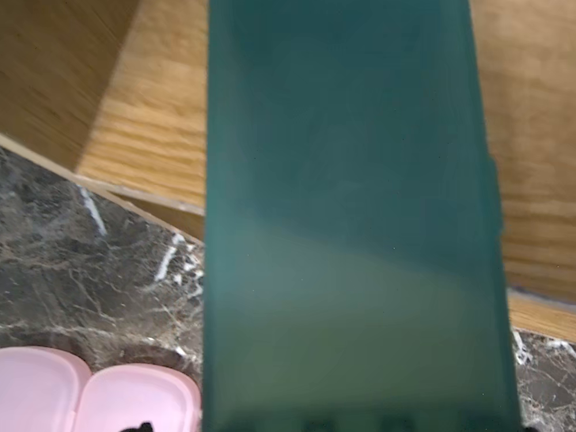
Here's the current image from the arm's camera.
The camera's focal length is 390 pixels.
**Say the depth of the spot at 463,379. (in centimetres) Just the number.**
7.7

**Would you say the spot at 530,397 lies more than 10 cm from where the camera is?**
yes

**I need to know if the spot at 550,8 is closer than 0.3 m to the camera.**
yes

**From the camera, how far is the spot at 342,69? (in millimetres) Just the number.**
100

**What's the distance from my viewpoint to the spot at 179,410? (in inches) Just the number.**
10.4

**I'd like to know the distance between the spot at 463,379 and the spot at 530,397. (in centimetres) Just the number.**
23.0

